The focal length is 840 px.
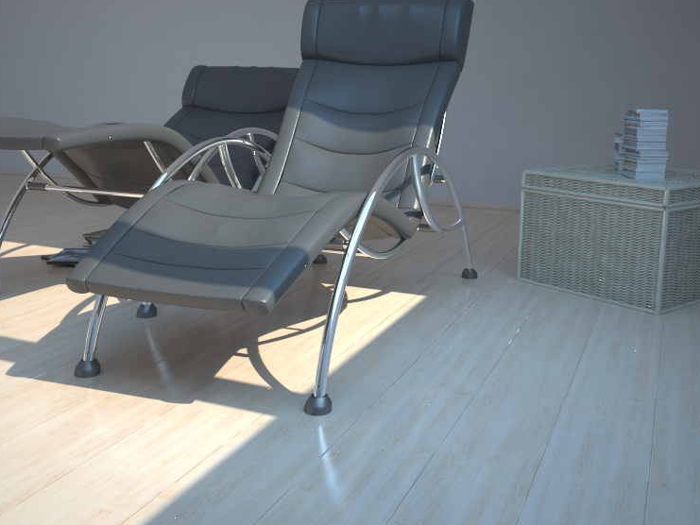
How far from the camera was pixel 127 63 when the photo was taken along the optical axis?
6.85 m

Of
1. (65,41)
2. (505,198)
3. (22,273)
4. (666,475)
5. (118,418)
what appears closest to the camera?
(666,475)

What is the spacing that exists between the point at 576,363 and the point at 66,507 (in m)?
1.62

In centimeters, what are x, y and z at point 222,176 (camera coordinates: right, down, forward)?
(-60, -41, 401)

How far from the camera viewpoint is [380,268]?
159 inches

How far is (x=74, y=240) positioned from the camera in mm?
4634

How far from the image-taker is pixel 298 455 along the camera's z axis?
205 centimetres

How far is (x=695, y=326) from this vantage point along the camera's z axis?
313 centimetres

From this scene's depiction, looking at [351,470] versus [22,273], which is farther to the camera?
[22,273]

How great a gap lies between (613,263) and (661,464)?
1.53 meters

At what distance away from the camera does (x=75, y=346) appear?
2857 millimetres

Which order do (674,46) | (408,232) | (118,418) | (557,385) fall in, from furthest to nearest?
(674,46) → (408,232) → (557,385) → (118,418)

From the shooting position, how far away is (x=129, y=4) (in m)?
6.74

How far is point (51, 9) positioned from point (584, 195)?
17.3 ft

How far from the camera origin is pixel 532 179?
12.1 feet

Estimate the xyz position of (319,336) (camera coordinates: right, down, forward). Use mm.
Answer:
(-105, 261, 2975)

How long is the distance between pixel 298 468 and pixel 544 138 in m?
4.23

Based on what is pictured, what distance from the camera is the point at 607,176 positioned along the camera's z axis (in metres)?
3.57

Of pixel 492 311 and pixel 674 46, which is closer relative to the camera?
pixel 492 311

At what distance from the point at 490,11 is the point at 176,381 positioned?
405cm

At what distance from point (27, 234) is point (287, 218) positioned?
9.28ft

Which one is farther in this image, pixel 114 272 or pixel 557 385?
pixel 557 385

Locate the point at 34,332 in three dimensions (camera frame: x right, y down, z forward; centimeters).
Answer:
(-110, 24, 299)
